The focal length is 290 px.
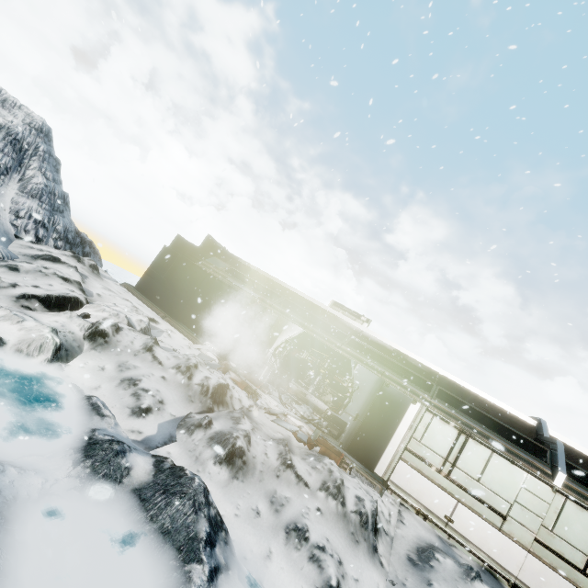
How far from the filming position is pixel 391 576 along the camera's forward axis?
605 centimetres

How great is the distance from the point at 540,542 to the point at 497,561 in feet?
4.05

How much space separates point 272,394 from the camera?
11.1 meters

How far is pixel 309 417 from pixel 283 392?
4384 mm

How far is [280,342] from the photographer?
11492mm

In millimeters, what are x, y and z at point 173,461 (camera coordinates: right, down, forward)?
(-2283, 3168, 5555)

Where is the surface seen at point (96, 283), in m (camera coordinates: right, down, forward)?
(-8.07, -0.43, 12.04)

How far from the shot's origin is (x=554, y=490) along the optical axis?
8.05 m

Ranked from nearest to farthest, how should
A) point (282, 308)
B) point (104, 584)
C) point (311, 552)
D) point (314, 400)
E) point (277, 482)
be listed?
point (104, 584)
point (311, 552)
point (277, 482)
point (282, 308)
point (314, 400)

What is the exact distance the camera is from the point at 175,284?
1468cm

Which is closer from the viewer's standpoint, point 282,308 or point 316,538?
point 316,538

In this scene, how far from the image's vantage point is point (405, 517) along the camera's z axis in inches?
328

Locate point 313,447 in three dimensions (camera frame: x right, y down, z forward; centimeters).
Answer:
(59, 456, 871)

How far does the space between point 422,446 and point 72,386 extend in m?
9.75

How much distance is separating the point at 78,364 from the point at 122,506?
397 cm

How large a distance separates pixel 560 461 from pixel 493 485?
217 centimetres

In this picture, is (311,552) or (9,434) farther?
(311,552)

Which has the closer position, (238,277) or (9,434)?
(9,434)

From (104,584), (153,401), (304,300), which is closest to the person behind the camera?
(104,584)

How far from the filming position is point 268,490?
6.14 metres

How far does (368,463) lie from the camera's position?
9.73 meters

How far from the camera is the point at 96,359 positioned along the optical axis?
24.3 feet

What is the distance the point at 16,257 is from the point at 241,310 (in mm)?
8115
